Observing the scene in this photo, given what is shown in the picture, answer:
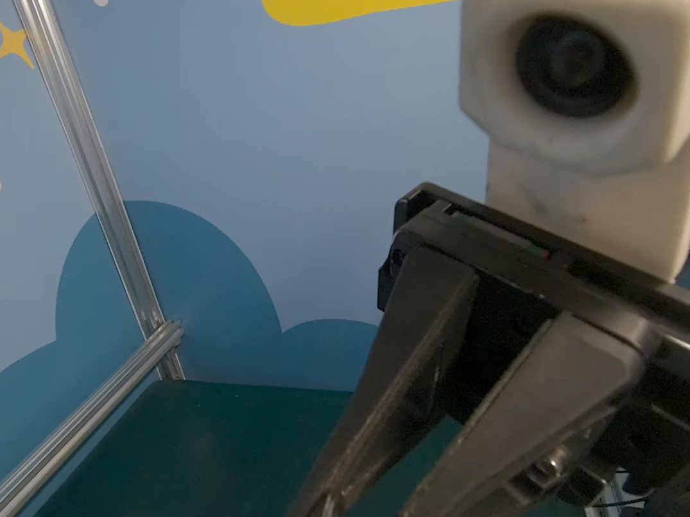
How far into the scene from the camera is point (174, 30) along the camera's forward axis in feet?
1.90

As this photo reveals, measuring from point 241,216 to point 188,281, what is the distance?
0.16 m

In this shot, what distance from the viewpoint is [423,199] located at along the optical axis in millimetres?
161

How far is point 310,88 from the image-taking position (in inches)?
22.57

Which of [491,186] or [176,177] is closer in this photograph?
[491,186]

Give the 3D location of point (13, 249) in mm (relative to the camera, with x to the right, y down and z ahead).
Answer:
(-437, -11, 538)

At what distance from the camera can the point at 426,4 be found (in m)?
0.52

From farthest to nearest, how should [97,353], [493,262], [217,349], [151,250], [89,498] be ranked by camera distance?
[217,349], [151,250], [97,353], [89,498], [493,262]

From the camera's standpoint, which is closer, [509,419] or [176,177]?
[509,419]

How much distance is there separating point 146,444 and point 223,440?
12.4 cm

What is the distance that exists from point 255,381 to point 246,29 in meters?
0.52

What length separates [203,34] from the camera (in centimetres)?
57.5

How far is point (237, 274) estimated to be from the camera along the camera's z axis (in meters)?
0.69

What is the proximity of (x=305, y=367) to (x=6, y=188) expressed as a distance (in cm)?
48.7

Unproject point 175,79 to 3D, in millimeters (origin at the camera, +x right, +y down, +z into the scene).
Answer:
(-235, -223, 599)

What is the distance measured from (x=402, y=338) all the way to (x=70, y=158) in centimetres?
68.0

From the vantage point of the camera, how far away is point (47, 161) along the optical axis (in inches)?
23.29

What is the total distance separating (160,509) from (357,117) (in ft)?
1.77

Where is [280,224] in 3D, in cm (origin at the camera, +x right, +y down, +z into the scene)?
(-10.0, -4.2, 64.2)

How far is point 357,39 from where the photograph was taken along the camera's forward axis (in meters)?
0.55

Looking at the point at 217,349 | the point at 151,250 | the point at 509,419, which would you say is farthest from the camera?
the point at 217,349

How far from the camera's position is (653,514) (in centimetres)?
35.1

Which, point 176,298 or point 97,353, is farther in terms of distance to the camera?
point 176,298
